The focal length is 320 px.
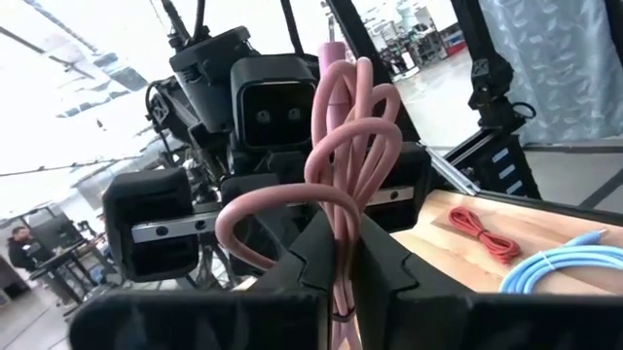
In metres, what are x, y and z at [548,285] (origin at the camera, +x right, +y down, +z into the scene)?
(0.258, 0.118, 0.343)

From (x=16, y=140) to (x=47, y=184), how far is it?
2.112 ft

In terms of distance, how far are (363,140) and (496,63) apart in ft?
2.470

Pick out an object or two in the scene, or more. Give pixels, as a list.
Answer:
- pink cable (352, 146)

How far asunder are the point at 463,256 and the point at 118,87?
5038 millimetres

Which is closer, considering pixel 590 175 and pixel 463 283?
pixel 463 283

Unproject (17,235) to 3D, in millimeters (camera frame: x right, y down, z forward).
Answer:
(-3875, 755, 4075)

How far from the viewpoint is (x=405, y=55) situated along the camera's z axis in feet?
13.586

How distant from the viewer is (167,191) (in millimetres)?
163

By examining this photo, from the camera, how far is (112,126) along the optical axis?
4383 mm

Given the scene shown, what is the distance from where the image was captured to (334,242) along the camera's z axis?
0.086 meters

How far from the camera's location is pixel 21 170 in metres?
4.056

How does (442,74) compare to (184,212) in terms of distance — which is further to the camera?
(442,74)

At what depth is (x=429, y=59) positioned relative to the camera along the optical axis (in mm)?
4158

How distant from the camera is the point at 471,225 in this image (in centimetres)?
49.2

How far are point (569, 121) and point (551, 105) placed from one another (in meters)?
0.154

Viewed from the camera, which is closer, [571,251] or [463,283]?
[571,251]

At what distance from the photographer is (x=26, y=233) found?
13.555 ft
